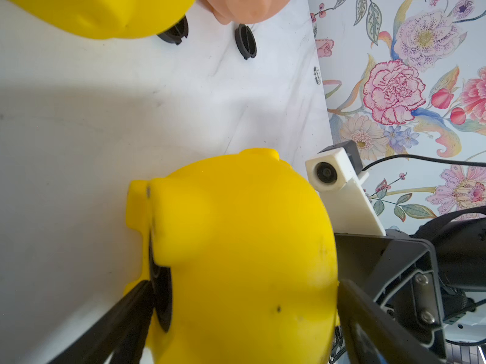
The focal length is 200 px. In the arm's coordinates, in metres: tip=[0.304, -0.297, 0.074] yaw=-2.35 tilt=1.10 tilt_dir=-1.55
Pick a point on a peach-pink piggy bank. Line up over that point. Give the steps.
Peach-pink piggy bank: pixel (245, 11)
Going straight down, the gripper lands at: (246, 292)
Error right in the image: about 0.020 m
Error up in the image: about 0.184 m
Image right, in the arm's axes = (cos(yaw), sin(yaw)) = (cos(-2.35), sin(-2.35)) = (-0.703, -0.711)
Image up, in the arm's axes = (-sin(yaw), cos(yaw)) = (0.711, -0.703)
Move = error right * image right + error up * image up = 0.020 * (-0.703, -0.711) + 0.184 * (0.711, -0.703) = (0.117, -0.144) m
Target = tip + move = (0.304, -0.297) + (0.117, -0.144) = (0.421, -0.441) m
Length of the move = sqrt(0.117^2 + (-0.144)^2) = 0.186 m
Already lined up (within 0.02 m)? 0.186 >= 0.02, so no
